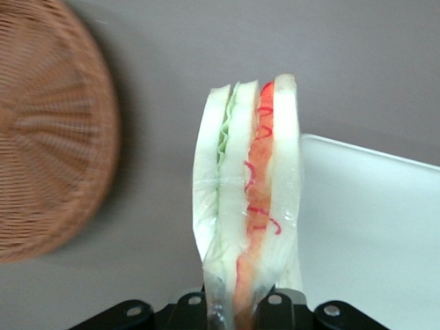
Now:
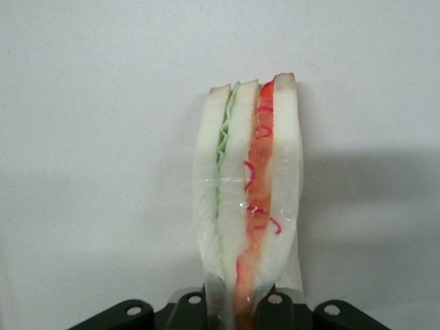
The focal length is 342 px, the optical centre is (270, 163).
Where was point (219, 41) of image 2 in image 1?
[428, 210]
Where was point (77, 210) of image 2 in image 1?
[314, 268]
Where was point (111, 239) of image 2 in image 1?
[326, 289]
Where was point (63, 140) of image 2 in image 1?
[324, 231]
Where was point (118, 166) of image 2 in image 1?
[348, 253]
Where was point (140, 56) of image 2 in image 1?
[384, 203]
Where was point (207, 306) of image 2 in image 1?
on the gripper
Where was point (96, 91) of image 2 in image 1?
[353, 212]
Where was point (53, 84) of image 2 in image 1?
[331, 201]
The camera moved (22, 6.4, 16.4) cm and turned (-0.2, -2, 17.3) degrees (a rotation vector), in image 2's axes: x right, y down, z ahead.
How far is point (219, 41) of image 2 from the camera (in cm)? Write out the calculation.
In image 1: (428, 210)
Lens distortion: small
Without the rotation = (428, 210) rotated by (0.2, 2, -17.3) degrees = (449, 158)
Parallax in x = 449 - 219 = 230 px
Pixels from centre = 449 - 270 = 179 px
Depth = (focal length * move right - pixels from centre * move ahead) / parallax = (342 * 22 - 179 * 16.4) / 230 = (7524 - 2935.6) / 230 = 4588.4 / 230 = 19.9 cm
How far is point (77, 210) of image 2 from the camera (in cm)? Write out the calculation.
In image 1: (314, 268)
Lens distortion: small
Without the rotation = (314, 268) rotated by (0.2, 2, -17.3) degrees = (355, 248)
Parallax in x = 355 - 77 = 278 px
Pixels from centre = 355 - 270 = 85 px
Depth = (focal length * move right - pixels from centre * move ahead) / parallax = (342 * 22 - 85 * 16.4) / 278 = (7524 - 1394) / 278 = 6130 / 278 = 22.1 cm
